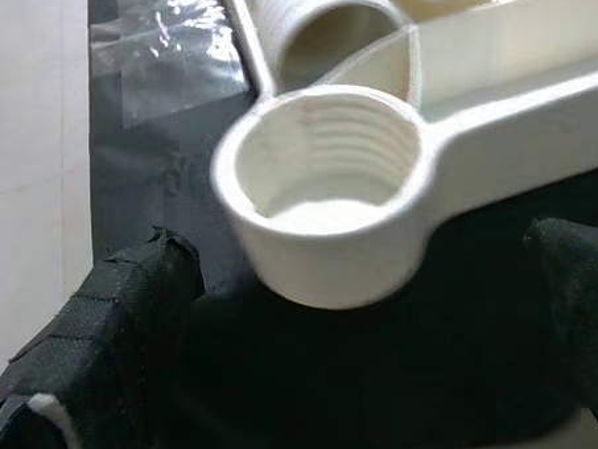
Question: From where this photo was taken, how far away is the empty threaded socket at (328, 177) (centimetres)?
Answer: ~18 centimeters

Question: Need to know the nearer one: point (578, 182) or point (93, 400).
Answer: point (93, 400)

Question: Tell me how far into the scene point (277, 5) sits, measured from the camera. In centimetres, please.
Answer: ~18 centimeters

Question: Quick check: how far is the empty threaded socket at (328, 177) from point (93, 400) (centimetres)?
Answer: ~12 centimeters

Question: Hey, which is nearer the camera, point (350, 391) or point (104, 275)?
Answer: point (104, 275)

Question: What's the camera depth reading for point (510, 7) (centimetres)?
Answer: ~18 centimeters

